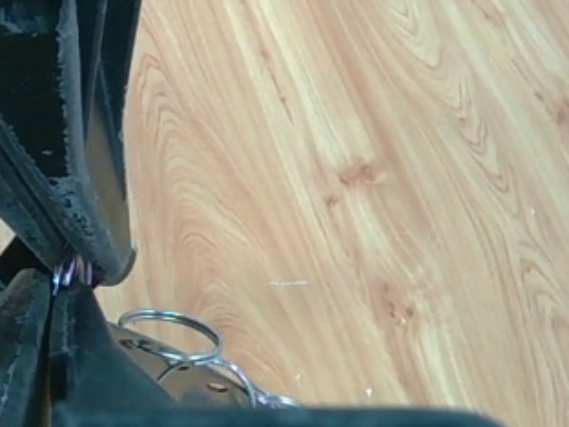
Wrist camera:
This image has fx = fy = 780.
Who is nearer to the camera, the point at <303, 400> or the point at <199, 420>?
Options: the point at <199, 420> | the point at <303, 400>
the point at <199, 420>

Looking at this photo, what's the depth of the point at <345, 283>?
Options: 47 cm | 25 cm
47 cm

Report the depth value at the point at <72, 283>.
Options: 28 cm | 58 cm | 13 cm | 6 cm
13 cm

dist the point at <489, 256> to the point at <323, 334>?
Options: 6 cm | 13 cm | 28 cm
13 cm

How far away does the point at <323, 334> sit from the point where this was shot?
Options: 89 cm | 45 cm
45 cm

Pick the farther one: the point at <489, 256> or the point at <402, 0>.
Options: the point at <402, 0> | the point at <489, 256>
the point at <402, 0>

